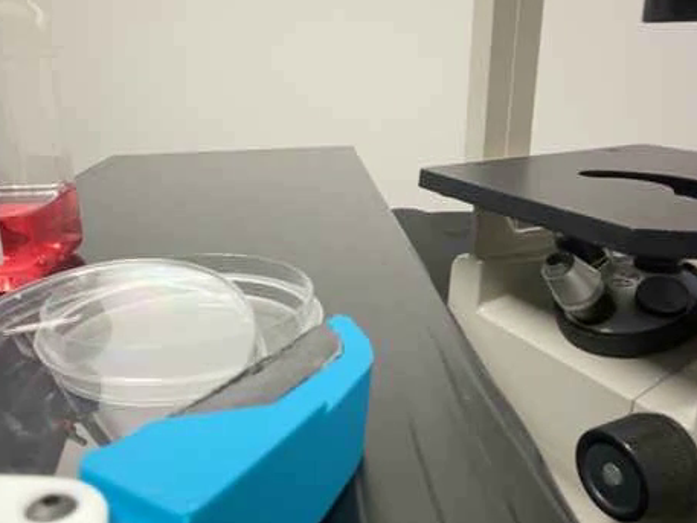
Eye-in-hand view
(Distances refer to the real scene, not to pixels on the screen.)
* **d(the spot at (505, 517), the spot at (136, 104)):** 122 centimeters
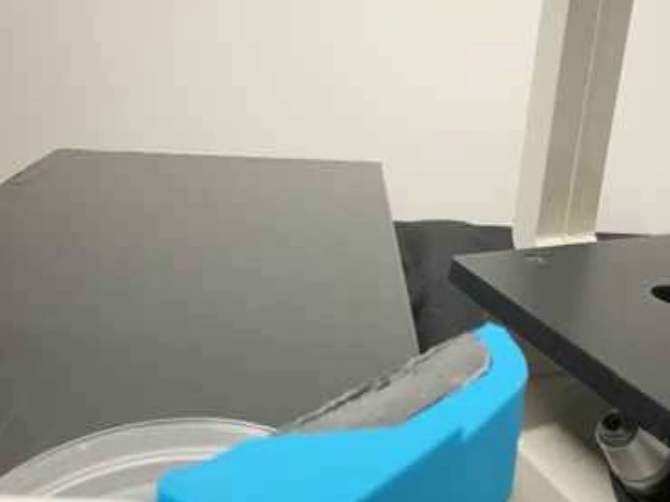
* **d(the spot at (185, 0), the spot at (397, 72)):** 32 centimeters
